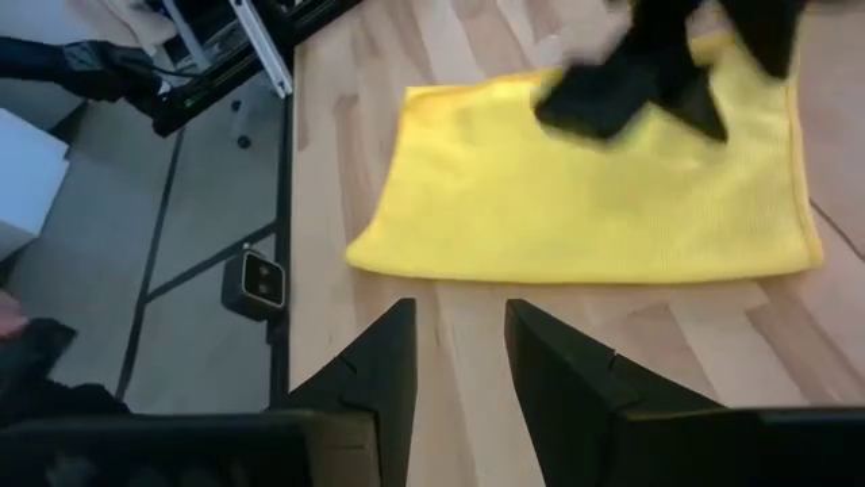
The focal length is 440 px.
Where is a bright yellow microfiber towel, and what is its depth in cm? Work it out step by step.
Position in the image: (518, 203)
Edges: (382, 192), (802, 150)
Size in the image = √((802 - 382)² + (192 - 150)²) = 422 px
Physical size ≈ 29.0 cm
Depth = focal length × physical size / size in the image = 440 × 29.0 / 422 = 30.2 cm
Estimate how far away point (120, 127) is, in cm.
346.8
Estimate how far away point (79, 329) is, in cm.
229.3
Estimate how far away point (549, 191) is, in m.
0.31
